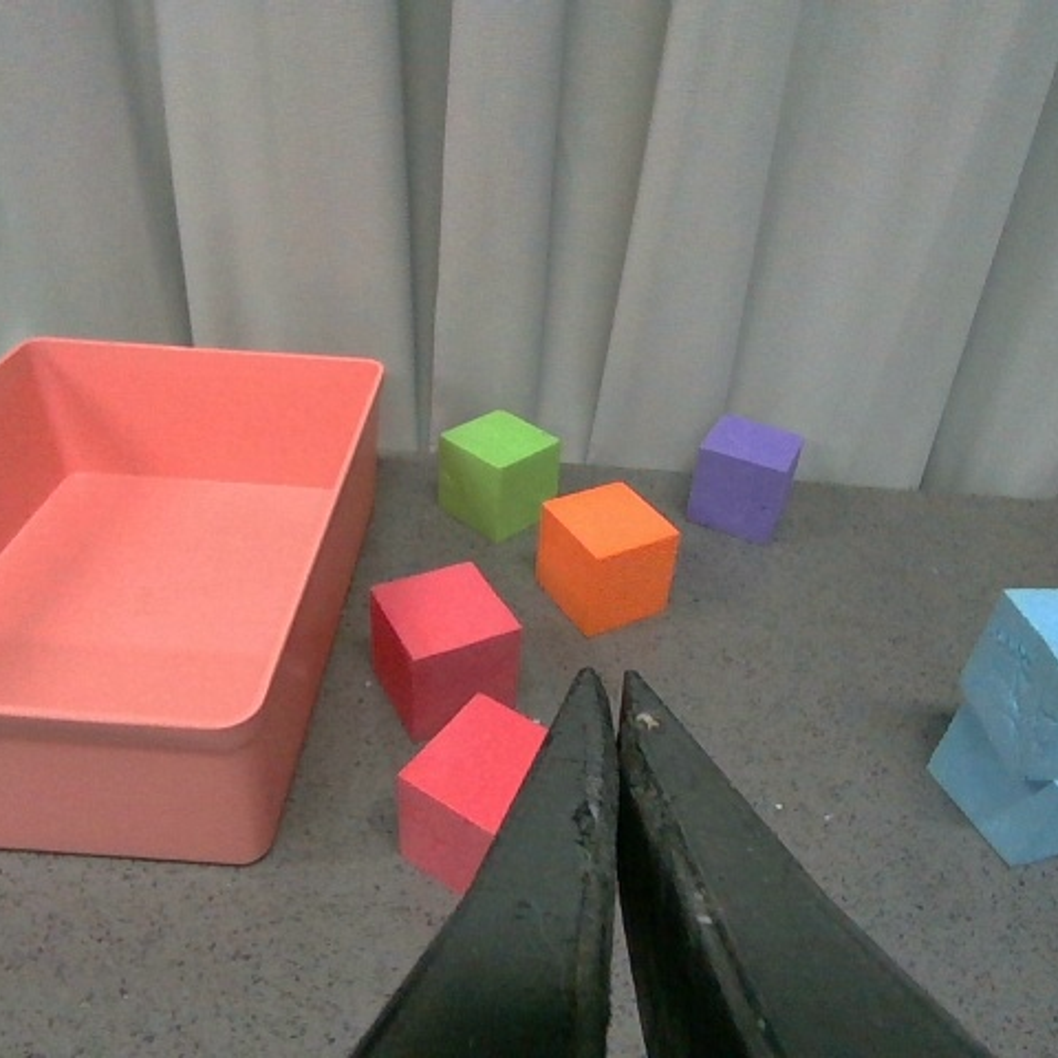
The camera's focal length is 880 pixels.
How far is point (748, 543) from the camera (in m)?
0.62
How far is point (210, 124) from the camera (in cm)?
56.9
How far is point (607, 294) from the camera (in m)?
0.63
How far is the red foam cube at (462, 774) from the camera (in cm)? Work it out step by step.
Actual span ≈ 7.8 cm
Edge pixels: (417, 864), (499, 703)
Apparent span = √((499 − 417)² + (864 − 703)²) = 181 px
Distance from the camera = focal length × actual span / apparent span = 880 × 7.8 / 181 = 37.9 cm
